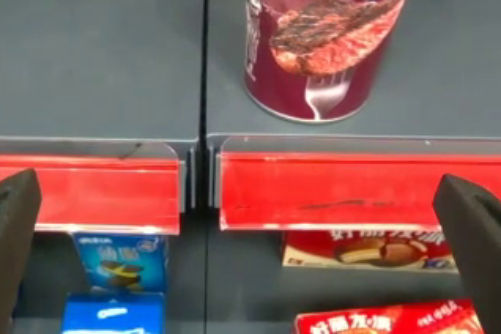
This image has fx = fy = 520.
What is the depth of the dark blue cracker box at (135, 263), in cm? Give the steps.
Actual span ≈ 9.7 cm
Edges: (82, 262), (165, 264)
Span in the image = √((165 − 82)² + (264 − 262)²) = 83 px
Depth = focal length × actual span ÷ span in the image = 520 × 9.7 ÷ 83 = 60.8 cm
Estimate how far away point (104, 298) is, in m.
0.506
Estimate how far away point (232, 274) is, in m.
0.667
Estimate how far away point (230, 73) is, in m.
0.284
